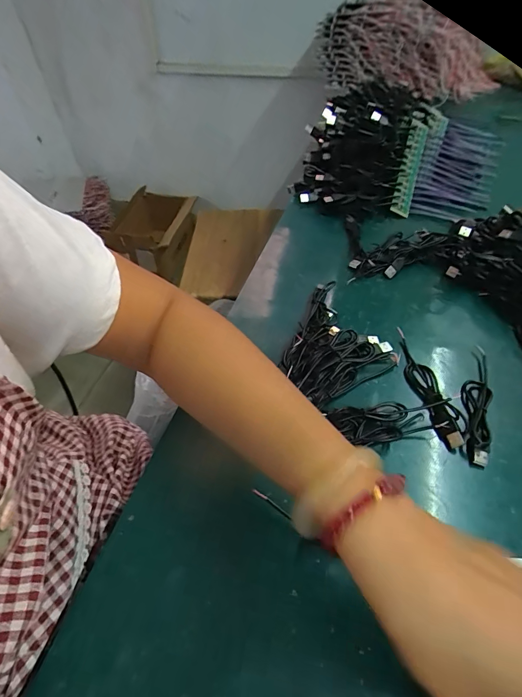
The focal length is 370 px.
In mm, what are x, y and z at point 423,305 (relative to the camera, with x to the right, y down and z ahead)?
(200, -53, 454)

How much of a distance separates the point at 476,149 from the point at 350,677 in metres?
0.698

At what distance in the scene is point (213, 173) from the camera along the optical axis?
5.032 ft

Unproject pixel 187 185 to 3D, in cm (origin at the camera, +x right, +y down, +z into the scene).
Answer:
(-32.2, -71.8, 162.5)

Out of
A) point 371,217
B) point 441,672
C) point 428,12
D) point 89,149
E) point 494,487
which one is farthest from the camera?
point 89,149

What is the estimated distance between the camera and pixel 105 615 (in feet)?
0.826

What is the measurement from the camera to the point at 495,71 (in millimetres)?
831

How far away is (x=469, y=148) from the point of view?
592 millimetres

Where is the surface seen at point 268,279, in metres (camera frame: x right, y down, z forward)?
(0.010, -0.087, 0.468)

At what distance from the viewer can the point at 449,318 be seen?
448mm

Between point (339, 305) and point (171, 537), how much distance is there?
1.004 ft

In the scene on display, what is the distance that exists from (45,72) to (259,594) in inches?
75.52

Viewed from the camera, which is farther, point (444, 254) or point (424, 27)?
point (424, 27)

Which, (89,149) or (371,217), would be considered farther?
(89,149)

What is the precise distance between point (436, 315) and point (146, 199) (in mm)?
1487

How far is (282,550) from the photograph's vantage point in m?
0.276

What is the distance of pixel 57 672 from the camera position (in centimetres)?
23.1

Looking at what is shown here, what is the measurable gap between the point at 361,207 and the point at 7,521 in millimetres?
554

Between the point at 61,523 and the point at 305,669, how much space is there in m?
0.216

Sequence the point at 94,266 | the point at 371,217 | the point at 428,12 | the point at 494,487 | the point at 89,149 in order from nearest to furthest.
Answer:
the point at 94,266 < the point at 494,487 < the point at 371,217 < the point at 428,12 < the point at 89,149

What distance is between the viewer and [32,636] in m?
0.268

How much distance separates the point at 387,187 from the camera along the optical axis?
56.3 cm
